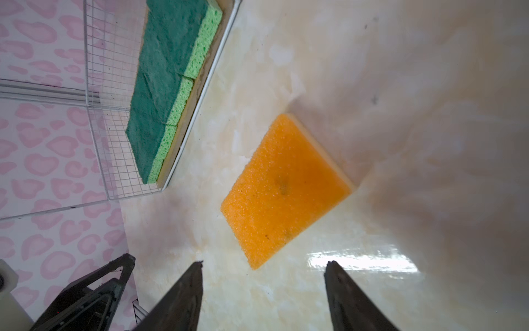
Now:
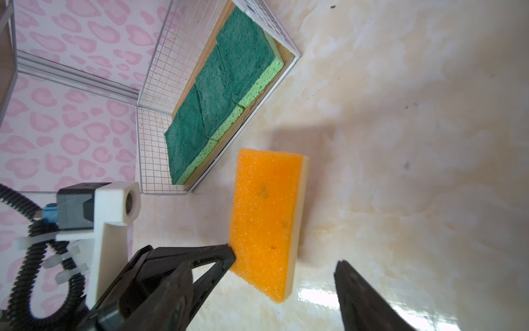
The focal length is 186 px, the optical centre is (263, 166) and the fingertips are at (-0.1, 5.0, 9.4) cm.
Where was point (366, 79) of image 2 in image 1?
[315, 5]
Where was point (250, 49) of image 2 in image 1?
[180, 3]
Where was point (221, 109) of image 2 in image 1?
[168, 86]
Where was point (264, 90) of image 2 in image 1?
[210, 53]
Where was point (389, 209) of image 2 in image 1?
[362, 157]
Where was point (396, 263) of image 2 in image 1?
[377, 217]
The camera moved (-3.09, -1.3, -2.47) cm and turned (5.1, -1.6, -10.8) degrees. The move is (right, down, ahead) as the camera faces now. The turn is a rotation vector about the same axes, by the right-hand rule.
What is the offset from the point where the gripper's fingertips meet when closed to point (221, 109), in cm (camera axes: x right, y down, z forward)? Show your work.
Same point in image 1: (168, 86)
Lens distortion: small
With the camera's turn undone = (168, 86) rotated by (-5.1, 1.6, 10.8) degrees = (192, 91)
Shift in x = 192 - 221 = -29 px
Pixels from centre = 192 - 263 = -71 px
Depth = (focal length * move right - pixels from centre * move ahead) / shift = (186 * (-3.09) - (-71) * (-2.47)) / (-29) = (-574.74 - 175.37) / (-29) = -750.11 / (-29) = 25.9 cm
Right of the camera: about -5.8 cm
Down from the camera: about -7.5 cm
From the fingertips = (right, down, depth) - fingertips = (-5.8, -7.5, 25.9) - (-0.1, 5.0, 9.4) = (-5.7, -12.5, 16.5) cm
Between the fingers? no
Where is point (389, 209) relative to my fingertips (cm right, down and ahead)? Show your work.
Same point in image 1: (362, 157)
Lens distortion: small
With the camera's turn undone = (362, 157) rotated by (-5.1, 1.6, 10.8) degrees = (368, 193)
Shift in x = 368 - 389 = -21 px
Pixels from centre = 368 - 263 = 105 px
Depth = (focal length * move right - pixels from centre * move ahead) / shift = (186 * (-3.09) - 105 * (-2.47)) / (-21) = (-574.74 - (-259.35)) / (-21) = -315.39 / (-21) = 15.0 cm
Right of the camera: about 10.2 cm
Down from the camera: about 3.3 cm
From the fingertips = (right, down, depth) - fingertips = (10.2, 3.3, 15.0) - (-0.1, 5.0, 9.4) = (10.3, -1.7, 5.6) cm
Between the fingers? no
